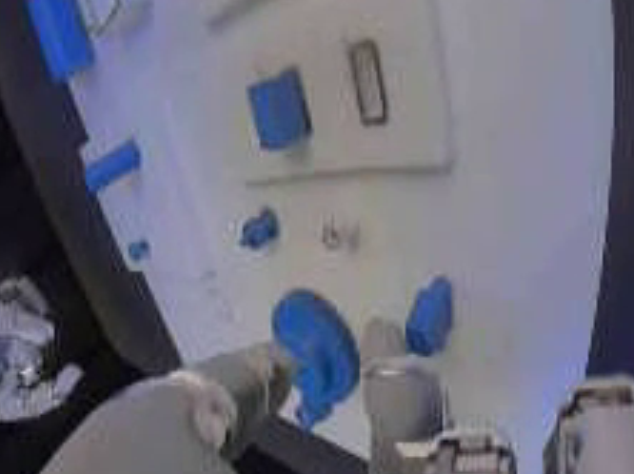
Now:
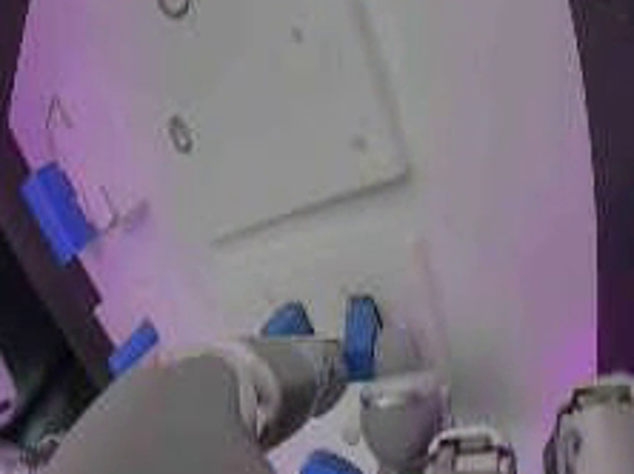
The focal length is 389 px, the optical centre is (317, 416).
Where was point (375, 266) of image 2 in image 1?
[380, 13]
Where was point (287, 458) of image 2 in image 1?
[257, 308]
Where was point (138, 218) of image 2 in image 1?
[139, 20]
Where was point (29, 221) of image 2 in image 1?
[28, 67]
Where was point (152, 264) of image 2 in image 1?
[145, 72]
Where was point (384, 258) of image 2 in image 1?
[389, 0]
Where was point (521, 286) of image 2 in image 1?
[534, 28]
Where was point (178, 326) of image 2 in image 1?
[162, 144]
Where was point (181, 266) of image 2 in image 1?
[174, 65]
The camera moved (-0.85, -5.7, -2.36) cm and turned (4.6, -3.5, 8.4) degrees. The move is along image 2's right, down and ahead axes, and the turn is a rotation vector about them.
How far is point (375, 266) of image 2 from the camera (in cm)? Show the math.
Match in image 1: (380, 13)
Lens distortion: too large to triangulate
Estimated depth ≈ 12.8 cm
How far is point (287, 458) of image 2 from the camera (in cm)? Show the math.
Match in image 1: (257, 308)
Lens distortion: too large to triangulate
Estimated depth ≈ 28.6 cm
